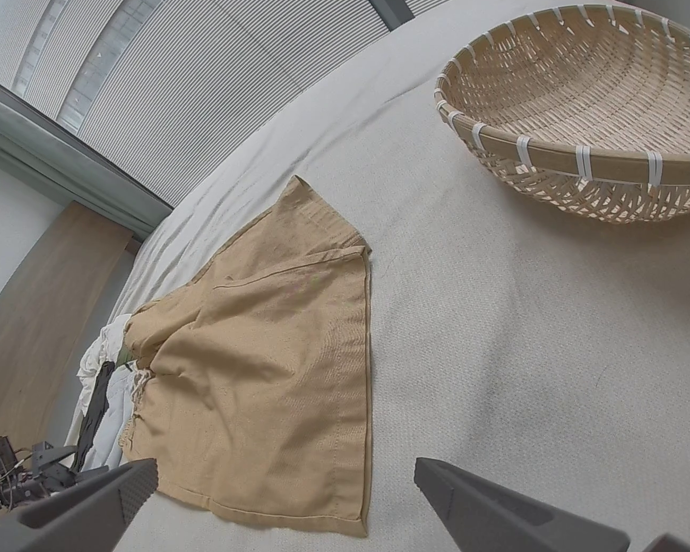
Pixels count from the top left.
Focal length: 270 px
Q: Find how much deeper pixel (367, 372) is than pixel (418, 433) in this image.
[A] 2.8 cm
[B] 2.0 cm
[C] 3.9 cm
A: [C] 3.9 cm
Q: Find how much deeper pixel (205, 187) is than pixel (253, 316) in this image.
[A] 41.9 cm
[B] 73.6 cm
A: [B] 73.6 cm
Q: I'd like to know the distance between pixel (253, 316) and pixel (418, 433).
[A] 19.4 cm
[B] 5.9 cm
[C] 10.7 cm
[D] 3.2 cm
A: [A] 19.4 cm
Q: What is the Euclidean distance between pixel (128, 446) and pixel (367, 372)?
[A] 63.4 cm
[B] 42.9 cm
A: [B] 42.9 cm
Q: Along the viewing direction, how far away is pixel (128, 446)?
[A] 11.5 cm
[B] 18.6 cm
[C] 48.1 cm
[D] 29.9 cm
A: [D] 29.9 cm
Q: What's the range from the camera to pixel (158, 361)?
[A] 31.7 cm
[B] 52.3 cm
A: [A] 31.7 cm
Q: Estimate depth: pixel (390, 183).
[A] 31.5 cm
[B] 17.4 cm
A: [A] 31.5 cm
